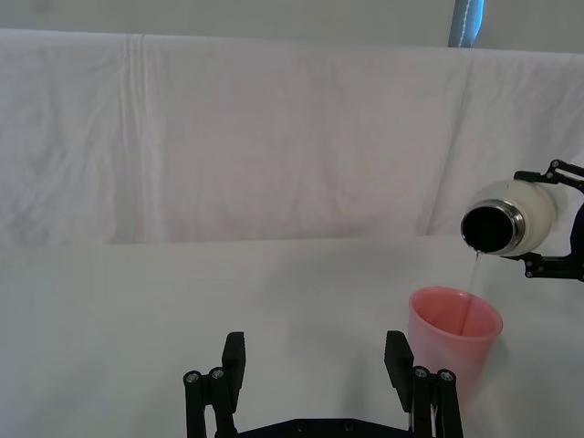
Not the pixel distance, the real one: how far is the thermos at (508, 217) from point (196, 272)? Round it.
A straight line from the thermos at (508, 217) to point (196, 272) would be 15 inches long.
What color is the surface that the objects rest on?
White or off-white
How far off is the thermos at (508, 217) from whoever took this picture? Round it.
The camera is separated from the thermos at (508, 217) by 10 inches.
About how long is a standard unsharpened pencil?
About 19 centimeters
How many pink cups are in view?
Just one
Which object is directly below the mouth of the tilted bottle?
Cup
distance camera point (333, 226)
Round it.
The range from the camera to point (333, 226) is 26 inches.
